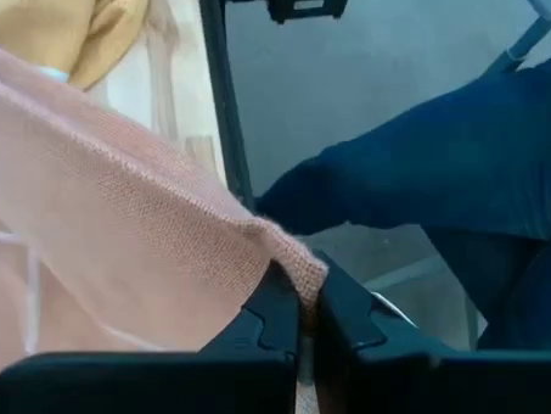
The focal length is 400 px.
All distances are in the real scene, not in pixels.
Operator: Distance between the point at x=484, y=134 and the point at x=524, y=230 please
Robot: 15.3 centimetres.
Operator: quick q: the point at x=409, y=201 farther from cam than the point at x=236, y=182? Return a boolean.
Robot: True
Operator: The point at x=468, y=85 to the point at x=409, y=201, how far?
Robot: 22.5 centimetres.
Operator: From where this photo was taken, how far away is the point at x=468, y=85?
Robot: 66.8 centimetres.
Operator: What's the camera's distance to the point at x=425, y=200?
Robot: 62.7 centimetres.
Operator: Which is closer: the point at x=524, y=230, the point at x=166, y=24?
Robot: The point at x=166, y=24.
